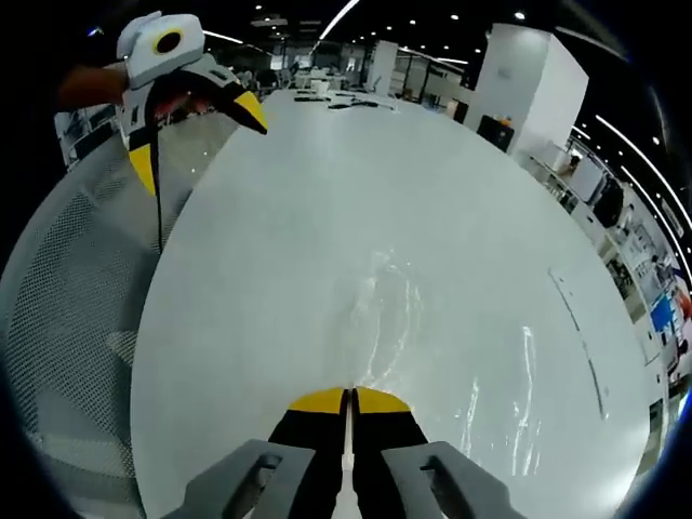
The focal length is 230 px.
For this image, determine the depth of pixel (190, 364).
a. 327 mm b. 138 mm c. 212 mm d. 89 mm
b.
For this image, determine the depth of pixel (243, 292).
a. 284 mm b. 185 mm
b.
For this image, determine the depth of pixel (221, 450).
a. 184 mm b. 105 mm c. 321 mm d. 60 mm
b.
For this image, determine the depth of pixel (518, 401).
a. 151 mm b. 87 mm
a.
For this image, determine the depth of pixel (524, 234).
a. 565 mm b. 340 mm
b.
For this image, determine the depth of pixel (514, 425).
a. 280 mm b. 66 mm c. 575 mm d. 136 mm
d.
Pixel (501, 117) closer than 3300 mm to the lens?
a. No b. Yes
b.
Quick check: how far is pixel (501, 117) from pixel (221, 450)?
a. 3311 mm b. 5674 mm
a.
